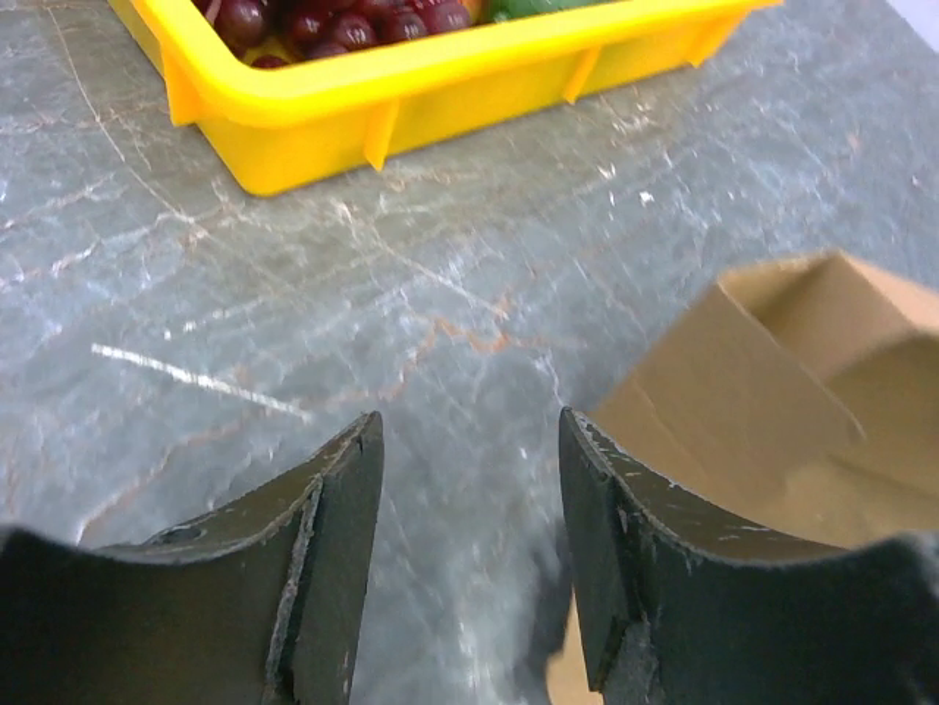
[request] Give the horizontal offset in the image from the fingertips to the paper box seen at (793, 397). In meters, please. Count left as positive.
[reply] -0.081
